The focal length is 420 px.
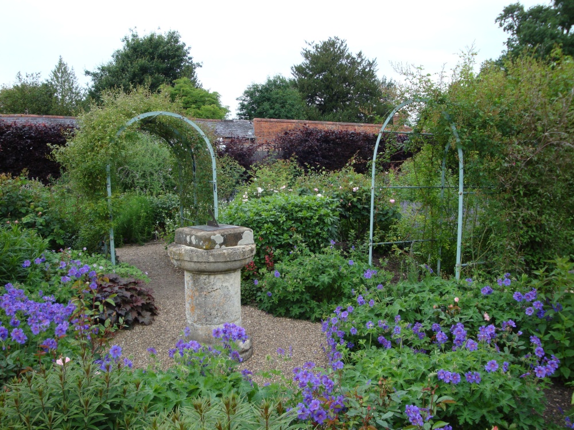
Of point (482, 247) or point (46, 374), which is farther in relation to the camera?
point (482, 247)

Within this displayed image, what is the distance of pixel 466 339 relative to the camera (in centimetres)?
277

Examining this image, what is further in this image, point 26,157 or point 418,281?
point 26,157

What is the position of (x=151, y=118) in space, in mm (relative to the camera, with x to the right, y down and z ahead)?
(-1943, -1382, 5965)

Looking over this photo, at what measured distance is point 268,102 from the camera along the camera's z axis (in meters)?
26.3

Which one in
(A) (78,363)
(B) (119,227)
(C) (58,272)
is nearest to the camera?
(A) (78,363)

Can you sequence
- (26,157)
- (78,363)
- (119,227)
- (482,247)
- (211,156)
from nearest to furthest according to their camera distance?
(78,363), (482,247), (211,156), (119,227), (26,157)

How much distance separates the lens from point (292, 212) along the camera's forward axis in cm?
552

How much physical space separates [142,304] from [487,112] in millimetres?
4003

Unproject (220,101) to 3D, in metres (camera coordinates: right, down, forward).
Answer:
(-3.70, -6.27, 22.94)

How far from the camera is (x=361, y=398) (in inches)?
74.2

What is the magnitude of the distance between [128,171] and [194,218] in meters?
4.73

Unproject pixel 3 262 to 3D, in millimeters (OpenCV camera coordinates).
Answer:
(-2672, 451, 3906)

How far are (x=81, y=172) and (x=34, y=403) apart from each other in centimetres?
429

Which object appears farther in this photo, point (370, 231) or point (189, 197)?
point (189, 197)

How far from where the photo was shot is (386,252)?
22.5ft

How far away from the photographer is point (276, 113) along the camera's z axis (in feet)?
85.8

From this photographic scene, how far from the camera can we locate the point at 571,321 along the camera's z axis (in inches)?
108

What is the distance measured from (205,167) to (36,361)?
436 cm

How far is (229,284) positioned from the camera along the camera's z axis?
350cm

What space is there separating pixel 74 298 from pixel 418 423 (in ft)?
5.97

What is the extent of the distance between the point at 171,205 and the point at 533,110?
723cm

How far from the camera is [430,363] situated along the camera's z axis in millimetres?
2424
